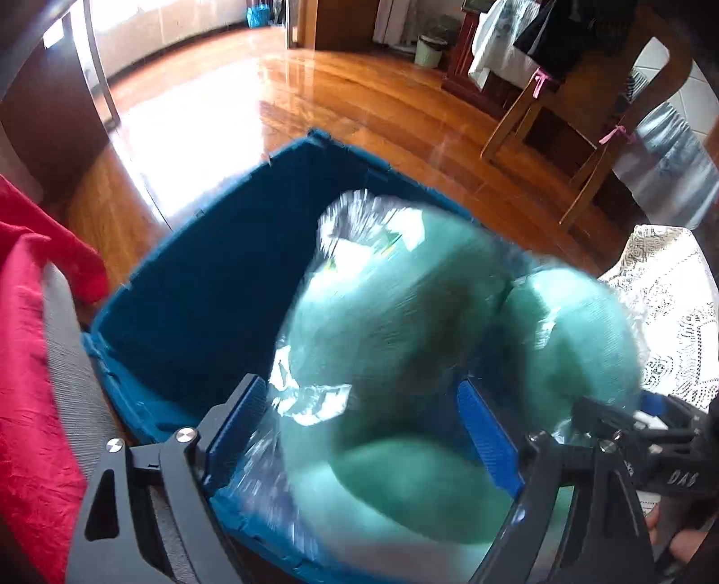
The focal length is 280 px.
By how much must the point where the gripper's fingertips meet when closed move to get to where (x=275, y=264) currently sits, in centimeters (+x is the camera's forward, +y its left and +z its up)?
(33.1, 14.7, 10.4)

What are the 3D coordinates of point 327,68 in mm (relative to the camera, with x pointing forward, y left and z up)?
(1133, 185, 1341)

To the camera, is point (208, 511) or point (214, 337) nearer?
point (208, 511)

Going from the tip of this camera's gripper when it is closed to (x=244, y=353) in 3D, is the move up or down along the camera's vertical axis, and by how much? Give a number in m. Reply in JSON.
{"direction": "down", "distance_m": 0.049}

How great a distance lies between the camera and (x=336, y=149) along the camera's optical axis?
13.13 inches

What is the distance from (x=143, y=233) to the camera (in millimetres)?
581

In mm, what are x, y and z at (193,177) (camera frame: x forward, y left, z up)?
(680, 520, 396)

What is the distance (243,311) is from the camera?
44.4cm

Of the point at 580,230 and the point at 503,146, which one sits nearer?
the point at 580,230

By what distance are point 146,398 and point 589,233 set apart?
1.352m

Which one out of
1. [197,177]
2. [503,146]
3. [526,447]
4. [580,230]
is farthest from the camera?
[503,146]

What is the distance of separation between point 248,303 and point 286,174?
0.224 metres

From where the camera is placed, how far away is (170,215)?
2.023 feet

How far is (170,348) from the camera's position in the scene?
1.048ft

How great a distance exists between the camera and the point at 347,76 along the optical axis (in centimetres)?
108.9

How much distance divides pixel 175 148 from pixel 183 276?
0.853 metres

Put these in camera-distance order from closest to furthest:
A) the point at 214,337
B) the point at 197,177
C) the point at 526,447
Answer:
the point at 526,447, the point at 214,337, the point at 197,177

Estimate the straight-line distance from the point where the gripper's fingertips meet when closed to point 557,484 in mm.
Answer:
100

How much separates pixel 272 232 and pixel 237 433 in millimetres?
376

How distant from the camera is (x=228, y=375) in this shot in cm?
41.5

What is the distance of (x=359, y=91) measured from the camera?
1003mm

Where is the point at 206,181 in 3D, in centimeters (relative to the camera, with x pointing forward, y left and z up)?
(67.7, 45.8, 36.9)

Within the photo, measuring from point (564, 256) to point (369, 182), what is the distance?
76.2 cm

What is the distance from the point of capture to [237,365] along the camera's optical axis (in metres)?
0.428

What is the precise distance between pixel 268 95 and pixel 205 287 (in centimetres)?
111.2

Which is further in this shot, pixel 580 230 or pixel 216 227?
pixel 580 230

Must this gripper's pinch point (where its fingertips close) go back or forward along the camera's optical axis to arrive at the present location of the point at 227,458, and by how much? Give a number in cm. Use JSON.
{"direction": "back", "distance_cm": 6.2}
